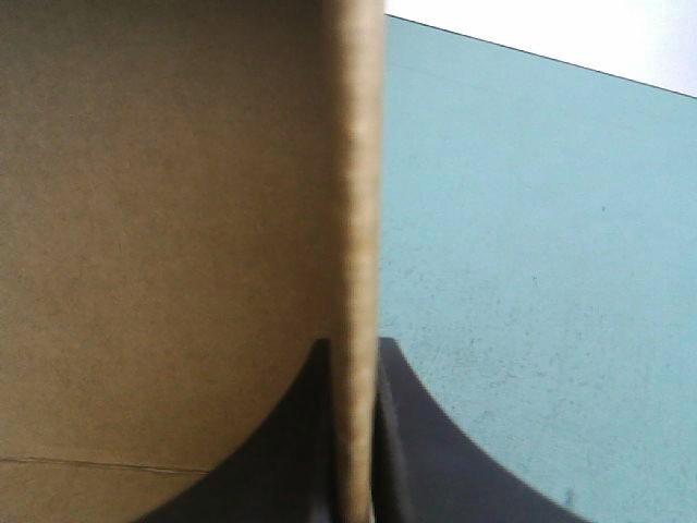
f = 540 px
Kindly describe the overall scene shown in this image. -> A brown panel fills much of the left side, and its blurred, lighter edge runs vertically through the view. A speckled blue-green surface lies to the right, with a bright white area in the upper right corner. Dark, slanted gripper fingers appear on either side of the edge near the bottom.
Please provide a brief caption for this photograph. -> Close view of a brown panel's edge
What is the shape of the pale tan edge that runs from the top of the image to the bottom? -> It is a long, narrow, nearly straight vertical strip.
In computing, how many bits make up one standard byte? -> Eight bits
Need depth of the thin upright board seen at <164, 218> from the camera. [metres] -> about 0.171 m
